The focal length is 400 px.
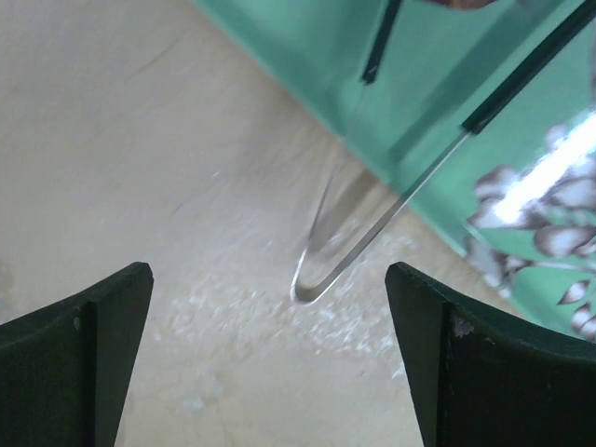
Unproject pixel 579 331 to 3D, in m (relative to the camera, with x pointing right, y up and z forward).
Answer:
(0.154, -0.059, 0.227)

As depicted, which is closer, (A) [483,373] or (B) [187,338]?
(A) [483,373]

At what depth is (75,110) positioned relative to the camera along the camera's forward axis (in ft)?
0.729

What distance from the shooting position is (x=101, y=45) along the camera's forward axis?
0.210 metres

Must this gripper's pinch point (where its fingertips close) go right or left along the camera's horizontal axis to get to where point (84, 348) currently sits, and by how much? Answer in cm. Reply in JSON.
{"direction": "left", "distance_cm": 4.0}

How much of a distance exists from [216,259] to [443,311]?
16.1cm

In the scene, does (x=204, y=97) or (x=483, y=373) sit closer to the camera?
(x=483, y=373)

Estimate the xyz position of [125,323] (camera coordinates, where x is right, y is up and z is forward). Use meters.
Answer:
(-0.053, -0.031, 0.119)

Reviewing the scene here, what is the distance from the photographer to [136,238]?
0.241m

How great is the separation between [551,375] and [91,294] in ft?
0.341

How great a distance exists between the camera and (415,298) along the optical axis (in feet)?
0.401

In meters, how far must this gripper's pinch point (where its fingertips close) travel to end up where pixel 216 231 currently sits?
0.094

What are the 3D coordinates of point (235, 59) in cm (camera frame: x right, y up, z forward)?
(-3.3, 8.5, 20.6)

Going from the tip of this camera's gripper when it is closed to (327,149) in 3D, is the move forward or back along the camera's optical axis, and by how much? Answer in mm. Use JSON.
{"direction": "forward", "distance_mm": 65}

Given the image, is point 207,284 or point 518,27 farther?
point 207,284

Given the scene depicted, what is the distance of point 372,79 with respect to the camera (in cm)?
17.7

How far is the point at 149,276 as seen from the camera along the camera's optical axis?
0.481 feet

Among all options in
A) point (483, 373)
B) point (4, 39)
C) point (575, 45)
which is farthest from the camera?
point (4, 39)

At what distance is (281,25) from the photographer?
197 mm

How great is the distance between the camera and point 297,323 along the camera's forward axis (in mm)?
246

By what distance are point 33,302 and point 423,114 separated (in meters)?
0.273

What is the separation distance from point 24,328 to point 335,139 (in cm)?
16.5

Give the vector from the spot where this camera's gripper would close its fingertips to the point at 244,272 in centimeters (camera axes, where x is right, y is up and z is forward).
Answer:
(-2.1, -1.1, 9.1)

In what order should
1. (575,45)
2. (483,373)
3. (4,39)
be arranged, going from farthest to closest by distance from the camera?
(4,39), (575,45), (483,373)

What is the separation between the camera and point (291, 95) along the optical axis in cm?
20.9

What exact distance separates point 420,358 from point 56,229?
0.231 metres

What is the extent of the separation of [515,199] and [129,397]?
0.276 m
